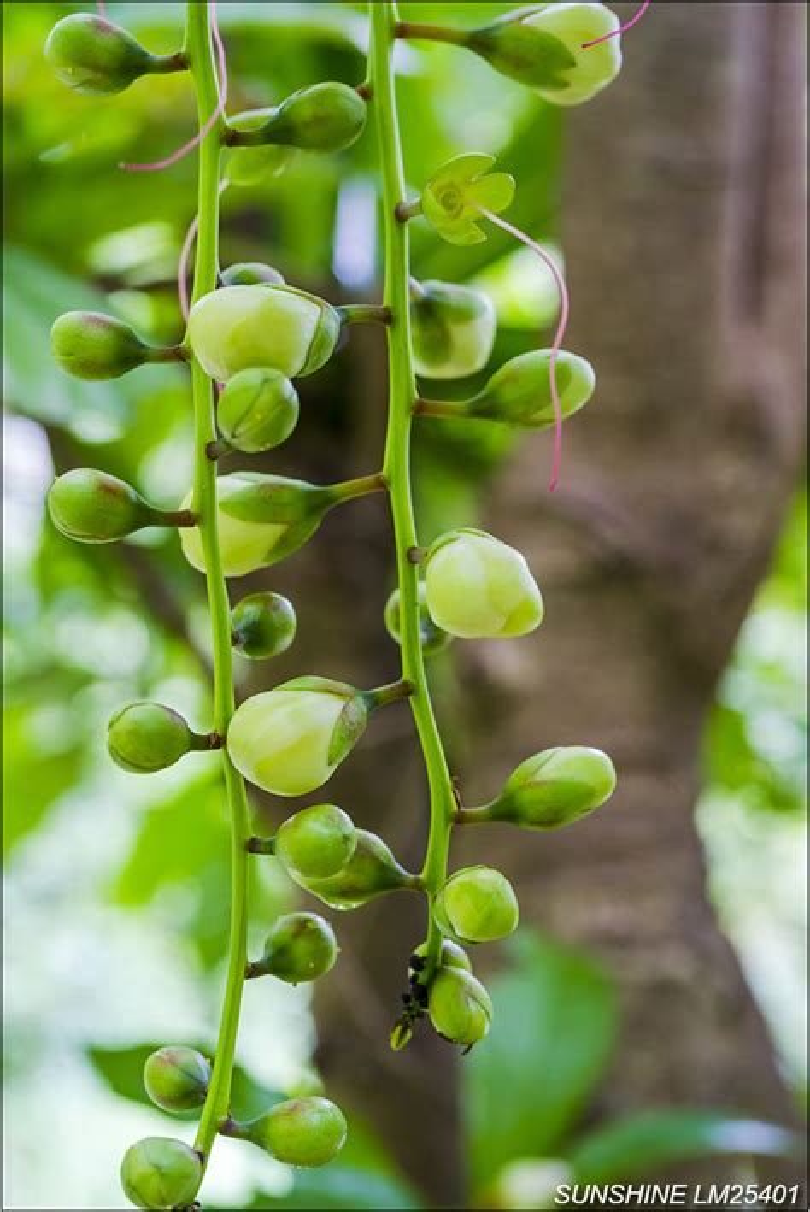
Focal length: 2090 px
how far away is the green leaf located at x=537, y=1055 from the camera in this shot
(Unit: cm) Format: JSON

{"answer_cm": 83.2}

